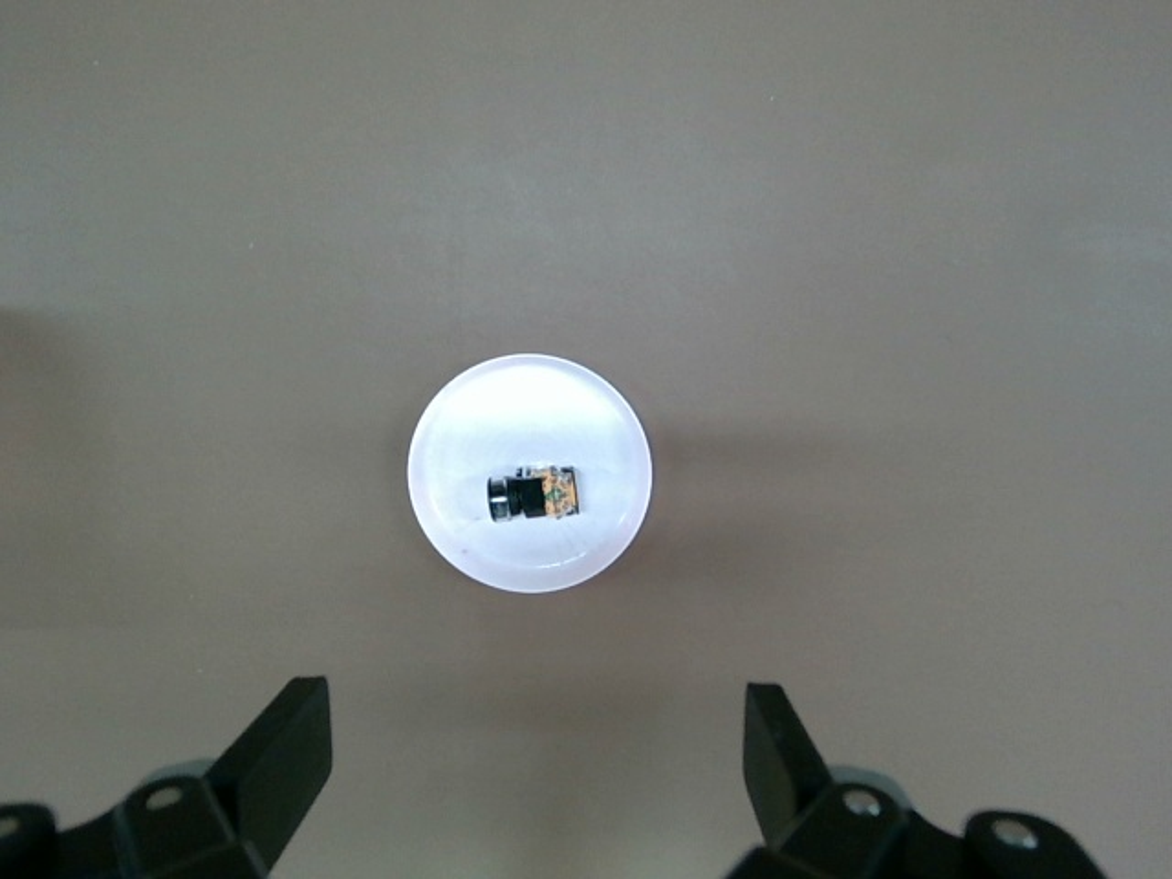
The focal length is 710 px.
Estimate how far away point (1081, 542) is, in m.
0.57
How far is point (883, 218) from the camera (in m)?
0.52
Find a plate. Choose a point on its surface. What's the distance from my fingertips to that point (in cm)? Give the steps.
Where the fingertips would meet: at (543, 700), depth ≈ 16.4 cm
Plate: at (522, 411), depth ≈ 54.8 cm
Forward = object depth - fingertip depth = 54.8 - 16.4 = 38.4 cm
Right of the fingertips ≈ -4.1 cm
Down from the fingertips ≈ -8.4 cm
Total distance = √(forward² + right² + down²) = √(38.4² + (-4.1)² + (-8.4)²) = 39.5 cm
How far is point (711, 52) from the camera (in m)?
0.51
